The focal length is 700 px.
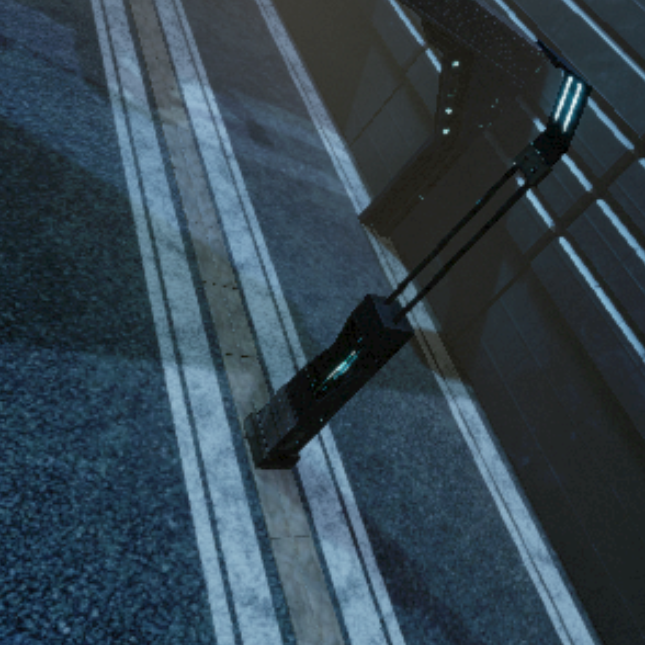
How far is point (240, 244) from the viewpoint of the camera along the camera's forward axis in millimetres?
11413

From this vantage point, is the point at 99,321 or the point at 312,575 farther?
the point at 99,321

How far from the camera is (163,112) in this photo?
12.6m

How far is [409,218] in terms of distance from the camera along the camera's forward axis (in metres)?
14.6

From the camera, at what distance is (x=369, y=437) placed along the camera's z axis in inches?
400

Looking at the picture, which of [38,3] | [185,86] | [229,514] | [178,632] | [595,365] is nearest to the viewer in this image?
[178,632]

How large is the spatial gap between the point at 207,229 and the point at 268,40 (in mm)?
9260

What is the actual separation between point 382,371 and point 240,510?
3.87m

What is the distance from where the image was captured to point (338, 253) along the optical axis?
42.8 ft

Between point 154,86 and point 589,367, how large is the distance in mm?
9063

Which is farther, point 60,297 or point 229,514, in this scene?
point 60,297

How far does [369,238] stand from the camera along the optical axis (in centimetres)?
1420

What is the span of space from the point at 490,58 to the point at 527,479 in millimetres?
7249

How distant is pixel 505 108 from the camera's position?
12692 millimetres

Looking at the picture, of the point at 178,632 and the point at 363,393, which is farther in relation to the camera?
the point at 363,393

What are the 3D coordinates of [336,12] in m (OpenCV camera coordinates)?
(0.39, -8.27, 18.06)

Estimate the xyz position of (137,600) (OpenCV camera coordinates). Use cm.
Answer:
(-152, 237, 696)

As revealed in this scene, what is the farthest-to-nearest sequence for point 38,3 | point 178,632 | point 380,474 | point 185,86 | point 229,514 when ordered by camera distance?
1. point 185,86
2. point 38,3
3. point 380,474
4. point 229,514
5. point 178,632

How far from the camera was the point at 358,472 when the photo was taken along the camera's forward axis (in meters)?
9.59

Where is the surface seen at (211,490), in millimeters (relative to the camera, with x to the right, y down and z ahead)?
(-1084, 1724, 8139)

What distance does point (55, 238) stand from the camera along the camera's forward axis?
925 cm

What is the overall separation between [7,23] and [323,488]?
874cm

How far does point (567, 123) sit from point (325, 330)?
6.04 meters
